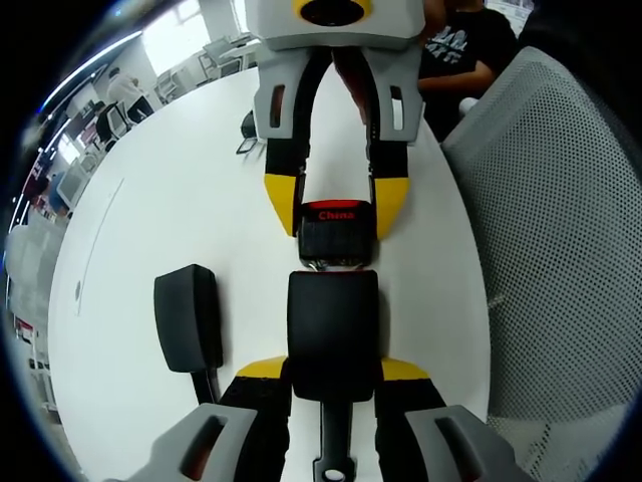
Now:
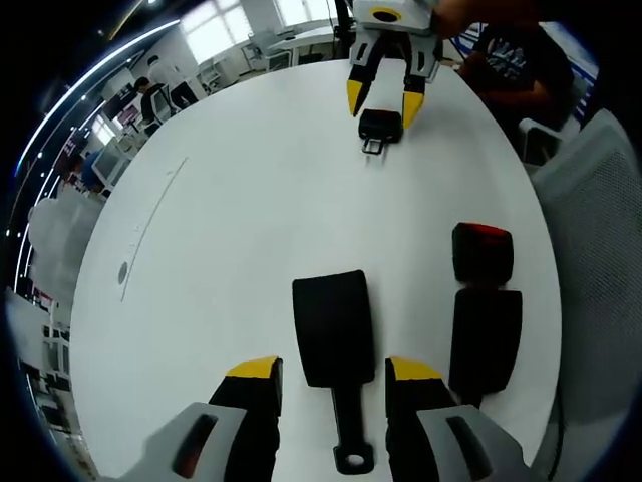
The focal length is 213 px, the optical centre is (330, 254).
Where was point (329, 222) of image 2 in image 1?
[204, 214]
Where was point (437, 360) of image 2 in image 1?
hidden
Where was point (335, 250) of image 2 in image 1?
[205, 239]
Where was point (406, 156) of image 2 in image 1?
hidden
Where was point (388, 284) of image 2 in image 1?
[243, 266]
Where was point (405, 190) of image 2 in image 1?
hidden
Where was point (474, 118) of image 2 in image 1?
hidden
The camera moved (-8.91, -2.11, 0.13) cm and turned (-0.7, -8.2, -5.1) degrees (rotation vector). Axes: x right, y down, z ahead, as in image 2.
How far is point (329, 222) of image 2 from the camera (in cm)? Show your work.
In image 1: (204, 214)
Lens distortion: too large to triangulate
Estimated depth ≈ 18.9 cm
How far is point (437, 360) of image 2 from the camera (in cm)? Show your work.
In image 1: hidden, so can't triangulate
Estimated depth ≈ 13.0 cm
